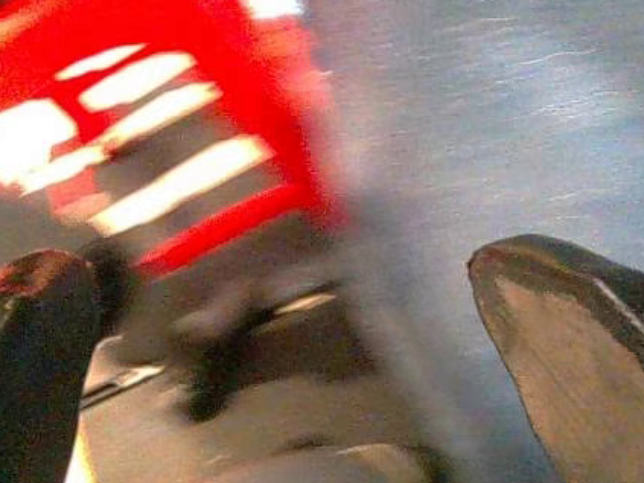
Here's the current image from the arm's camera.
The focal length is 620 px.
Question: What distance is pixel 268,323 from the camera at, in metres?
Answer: about 0.750 metres

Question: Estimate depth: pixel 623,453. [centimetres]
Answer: about 7.3 centimetres

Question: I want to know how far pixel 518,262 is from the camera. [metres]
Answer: about 0.091 metres

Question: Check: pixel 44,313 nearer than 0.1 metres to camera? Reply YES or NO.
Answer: YES

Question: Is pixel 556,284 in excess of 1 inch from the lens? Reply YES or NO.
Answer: YES

